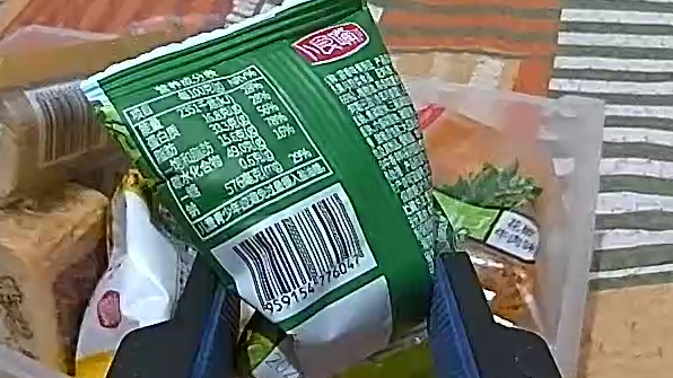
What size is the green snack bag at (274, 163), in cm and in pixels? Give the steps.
Actual span ~ 5.9 cm
Opposite edges: (219, 30), (357, 360)
Span in pixels = sqrt((357 - 219)**2 + (360 - 30)**2) = 358 px
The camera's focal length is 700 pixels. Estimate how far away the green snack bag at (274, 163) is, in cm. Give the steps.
Distance = focal length * actual span / span in pixels = 700 * 5.9 / 358 = 11.5 cm
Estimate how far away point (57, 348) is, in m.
0.169
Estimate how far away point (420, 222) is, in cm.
11.5
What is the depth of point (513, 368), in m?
0.086
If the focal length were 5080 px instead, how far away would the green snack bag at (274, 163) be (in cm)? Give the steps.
Distance = focal length * actual span / span in pixels = 5080 * 5.9 / 358 = 83.7 cm
